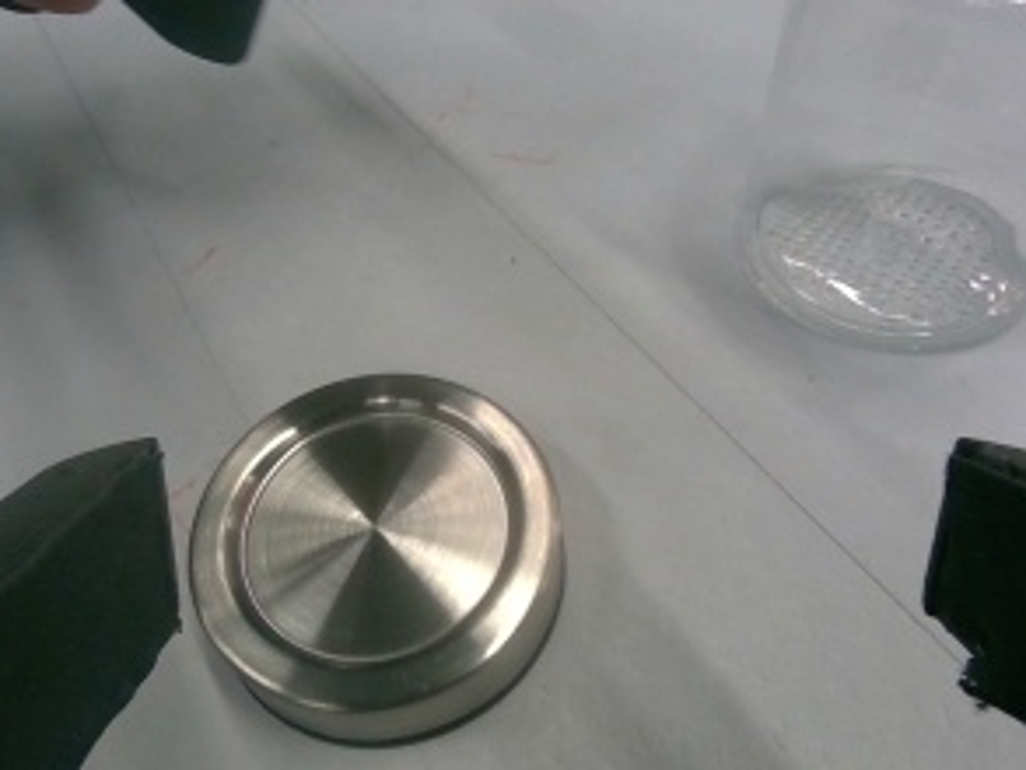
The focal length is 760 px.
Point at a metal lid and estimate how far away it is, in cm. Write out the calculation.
Pixel: (379, 533)
Opposite edges: (230, 658), (539, 452)
Size in pixels = √((539 - 230)² + (658 - 452)²) = 371 px
Physical size ≈ 6.8 cm
Depth = focal length × physical size / size in pixels = 760 × 6.8 / 371 = 13.9 cm
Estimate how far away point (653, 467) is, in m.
0.169
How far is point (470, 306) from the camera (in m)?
0.202
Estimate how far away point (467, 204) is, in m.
0.227
